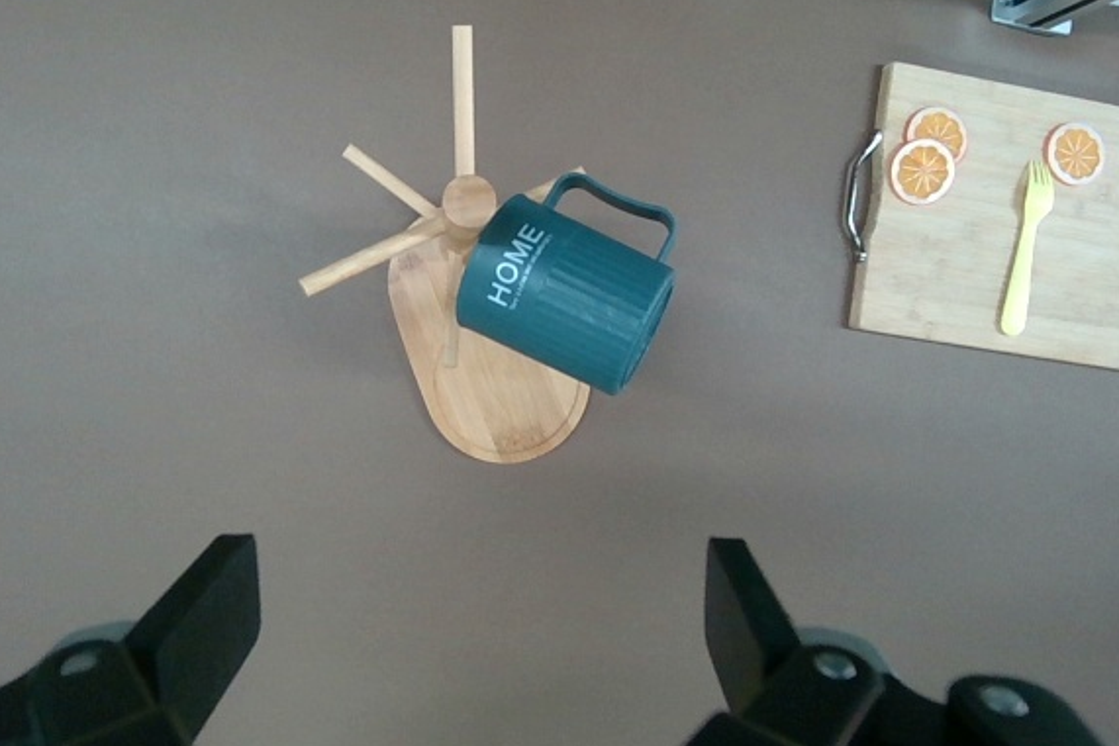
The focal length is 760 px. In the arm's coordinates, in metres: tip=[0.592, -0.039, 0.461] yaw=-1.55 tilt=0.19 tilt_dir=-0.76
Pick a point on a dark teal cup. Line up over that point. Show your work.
Dark teal cup: at (559, 292)
Going straight down, the gripper lands at: (444, 399)
Gap right in the image ~ 0.055 m
Gap up in the image ~ 0.073 m
Image right, in the arm's axes = (cos(yaw), sin(yaw)) = (cos(-1.55), sin(-1.55)) = (0.021, -1.000)
Image up, in the arm's axes = (-sin(yaw), cos(yaw)) = (1.000, 0.021)
Move = gap right * image right + gap up * image up = 0.055 * (0.021, -1.000) + 0.073 * (1.000, 0.021) = (0.074, -0.053) m
New position = tip + move = (0.592, -0.039) + (0.074, -0.053) = (0.666, -0.092) m
Distance to move = sqrt(0.074**2 + (-0.053)**2) = 0.091 m
Lined up before the move (within 0.02 m)? 0.091 >= 0.02, so no
